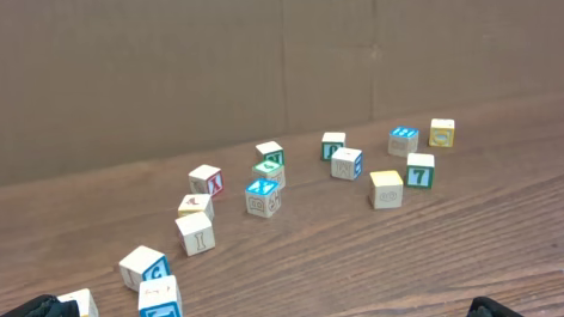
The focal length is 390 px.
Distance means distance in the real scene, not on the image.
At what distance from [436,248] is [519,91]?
19.75 inches

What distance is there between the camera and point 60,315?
7.7 cm

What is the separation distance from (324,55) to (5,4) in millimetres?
451

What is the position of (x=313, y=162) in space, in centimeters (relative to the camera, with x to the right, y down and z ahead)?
(4.4, 0.6, 55.2)

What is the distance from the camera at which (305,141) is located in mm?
619

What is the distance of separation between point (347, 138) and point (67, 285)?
0.44 m

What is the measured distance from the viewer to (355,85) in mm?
654

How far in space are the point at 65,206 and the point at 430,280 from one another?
1.457 ft

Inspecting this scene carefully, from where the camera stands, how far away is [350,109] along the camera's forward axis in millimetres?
669

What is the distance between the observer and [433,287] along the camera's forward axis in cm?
32.7

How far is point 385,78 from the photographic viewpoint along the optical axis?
2.171ft

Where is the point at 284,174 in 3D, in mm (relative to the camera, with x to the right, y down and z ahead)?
(3, 21, 529)

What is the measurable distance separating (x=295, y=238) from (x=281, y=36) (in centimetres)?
33.0

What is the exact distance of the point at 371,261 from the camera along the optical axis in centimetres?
36.2

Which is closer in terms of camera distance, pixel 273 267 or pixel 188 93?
pixel 273 267

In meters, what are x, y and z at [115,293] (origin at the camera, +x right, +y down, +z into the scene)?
(-0.153, 0.124, 0.340)

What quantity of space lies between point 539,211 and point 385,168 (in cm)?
17.4

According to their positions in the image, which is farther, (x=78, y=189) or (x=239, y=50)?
(x=239, y=50)

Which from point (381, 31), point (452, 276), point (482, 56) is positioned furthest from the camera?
point (482, 56)

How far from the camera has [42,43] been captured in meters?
0.53

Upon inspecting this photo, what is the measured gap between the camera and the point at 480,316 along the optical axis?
0.08 metres

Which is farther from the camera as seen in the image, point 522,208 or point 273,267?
point 522,208

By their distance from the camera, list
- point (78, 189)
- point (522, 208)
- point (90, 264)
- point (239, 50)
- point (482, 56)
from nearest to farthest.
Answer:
point (90, 264) < point (522, 208) < point (78, 189) < point (239, 50) < point (482, 56)
